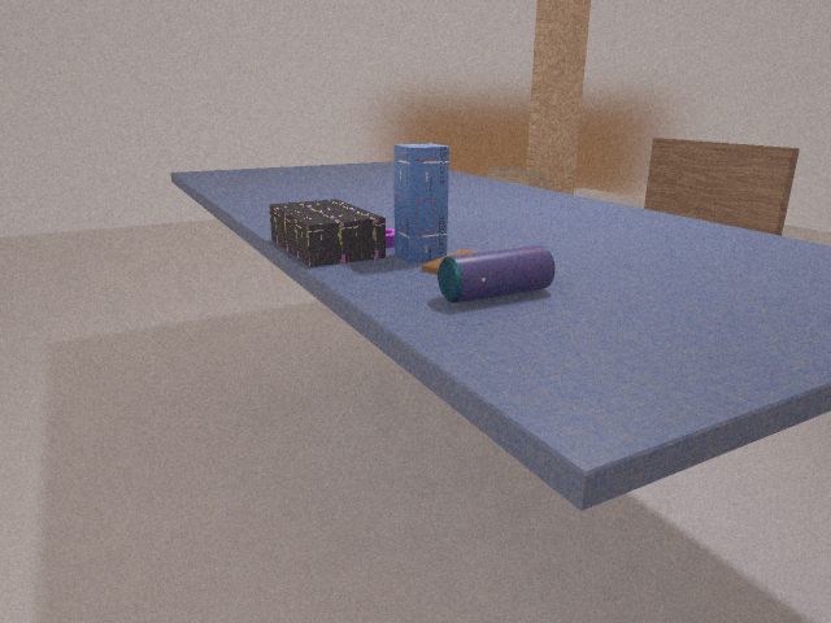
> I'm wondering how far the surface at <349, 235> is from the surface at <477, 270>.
0.24 m
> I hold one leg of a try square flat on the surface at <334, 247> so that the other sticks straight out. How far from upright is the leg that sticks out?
90 deg
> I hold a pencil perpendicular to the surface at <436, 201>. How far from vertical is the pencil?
90 deg
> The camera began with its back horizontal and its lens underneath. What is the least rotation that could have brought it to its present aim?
71 deg
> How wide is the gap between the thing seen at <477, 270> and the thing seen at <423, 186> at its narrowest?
0.15 m
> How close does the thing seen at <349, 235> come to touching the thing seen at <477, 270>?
0.19 m
